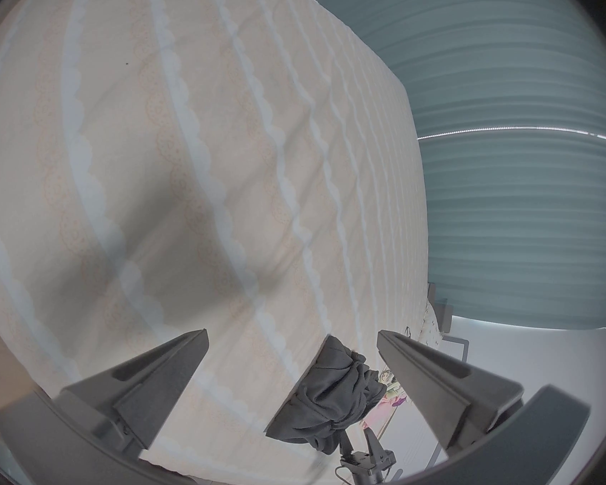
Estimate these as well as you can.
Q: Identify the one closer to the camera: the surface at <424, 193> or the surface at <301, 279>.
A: the surface at <301, 279>
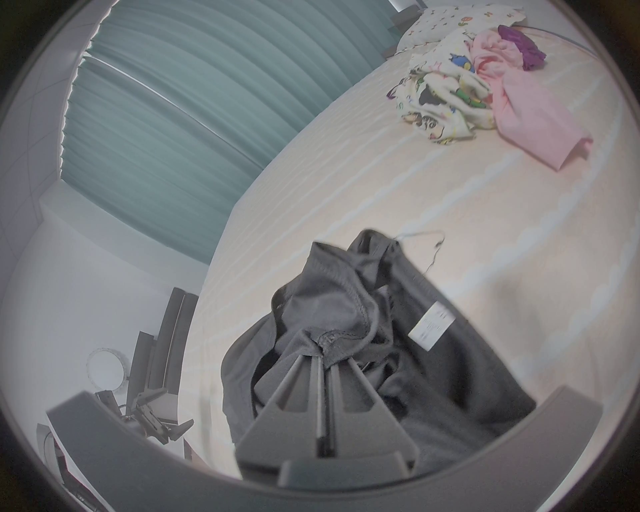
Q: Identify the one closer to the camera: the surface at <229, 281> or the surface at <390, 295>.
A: the surface at <390, 295>
